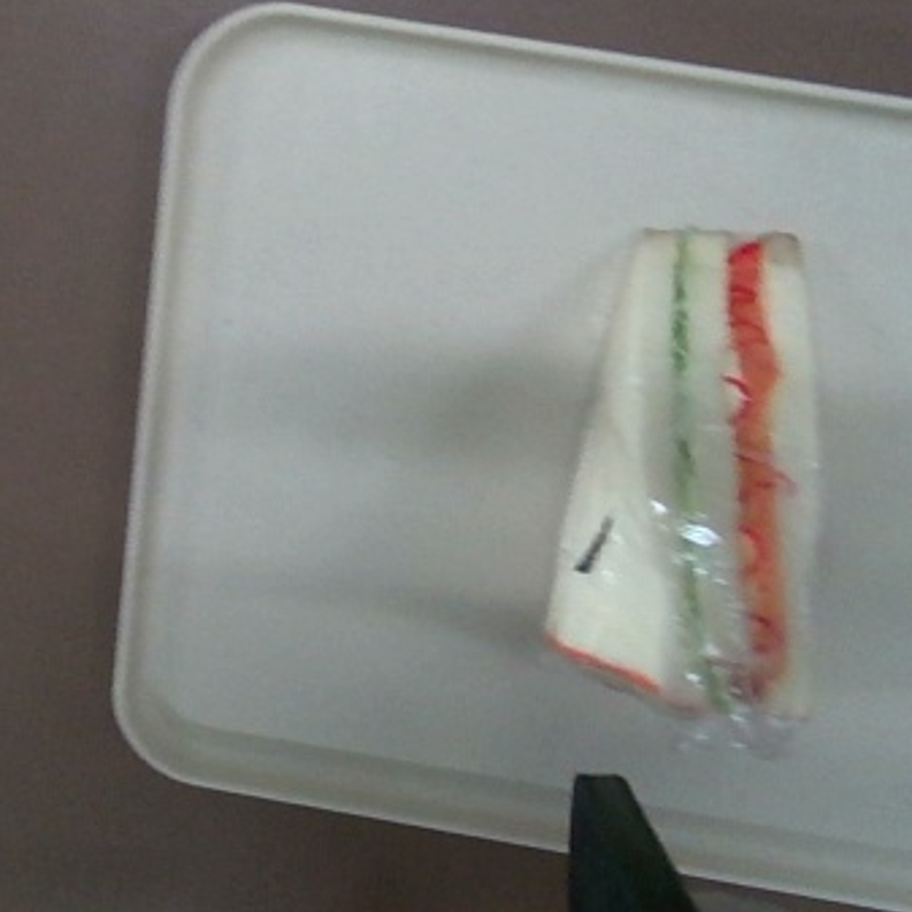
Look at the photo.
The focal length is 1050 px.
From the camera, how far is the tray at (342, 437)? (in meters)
0.348 meters
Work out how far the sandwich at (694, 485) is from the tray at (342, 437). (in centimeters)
11.5 centimeters
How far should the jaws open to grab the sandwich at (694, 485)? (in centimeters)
6.6 centimeters
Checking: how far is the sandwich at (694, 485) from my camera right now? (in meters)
0.289 meters
